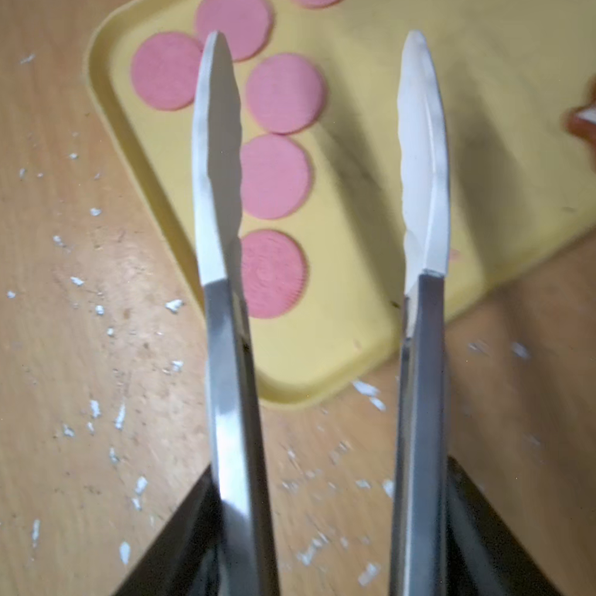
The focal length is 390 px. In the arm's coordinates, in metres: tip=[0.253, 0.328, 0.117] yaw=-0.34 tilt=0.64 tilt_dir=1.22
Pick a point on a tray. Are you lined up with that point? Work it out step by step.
Tray: at (513, 29)
Spot straight below the gripper: (322, 403)
Error right in the image ≈ 0.105 m
Error up in the image ≈ 0.190 m
Image right, in the arm's axes = (cos(yaw), sin(yaw)) = (cos(-0.34), sin(-0.34)) = (0.943, -0.333)
Image up, in the arm's axes = (-sin(yaw), cos(yaw)) = (0.333, 0.943)
Move = error right × image right + error up × image up = 0.105 × (0.943, -0.333) + 0.190 × (0.333, 0.943) = (0.162, 0.144) m
New position = tip + move = (0.253, 0.328) + (0.162, 0.144) = (0.415, 0.472) m
Distance to move = √(0.162² + 0.144²) = 0.217 m
Lined up (within 0.02 m)? 0.217 ≥ 0.02, so no
